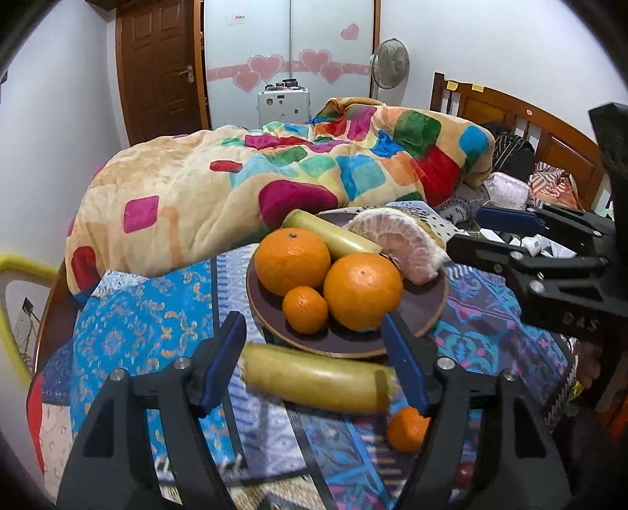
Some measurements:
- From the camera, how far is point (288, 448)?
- 4.8 inches.
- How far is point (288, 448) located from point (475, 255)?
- 6.7 inches.
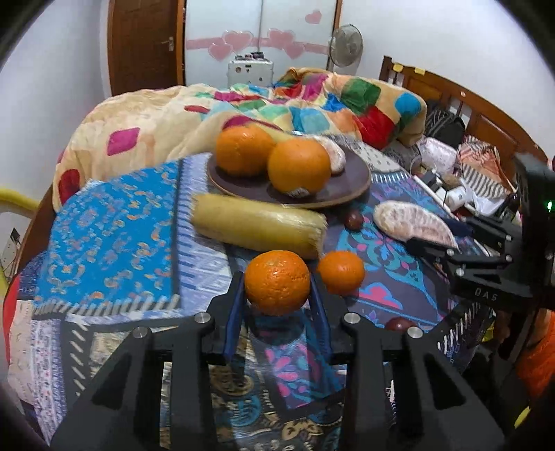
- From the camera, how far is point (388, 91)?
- 21.0 inches.
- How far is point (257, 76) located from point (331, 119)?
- 48.0 inches.
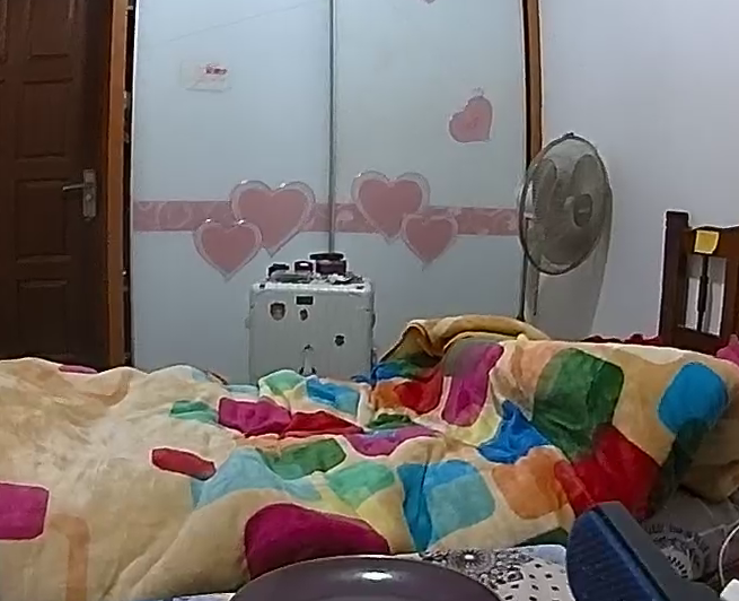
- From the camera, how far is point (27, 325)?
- 102.7 inches.
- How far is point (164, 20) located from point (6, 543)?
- 76.4 inches.
